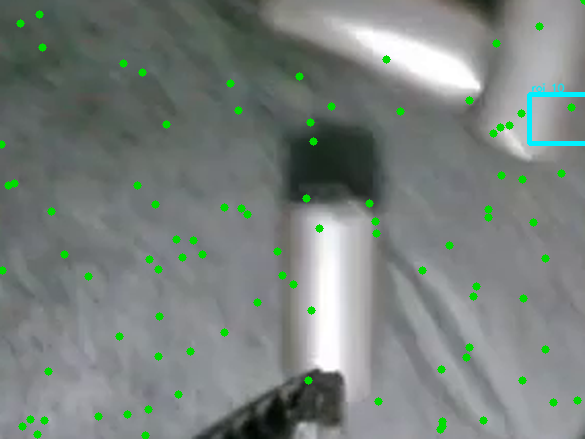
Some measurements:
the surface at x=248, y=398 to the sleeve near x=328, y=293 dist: 3.0 centimetres
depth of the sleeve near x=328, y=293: 16.5 centimetres
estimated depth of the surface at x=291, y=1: 15.0 centimetres
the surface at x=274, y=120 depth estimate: 16.8 centimetres
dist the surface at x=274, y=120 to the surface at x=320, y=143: 0.9 centimetres
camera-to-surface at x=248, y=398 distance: 17.9 centimetres
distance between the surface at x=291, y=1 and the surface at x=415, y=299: 6.0 centimetres
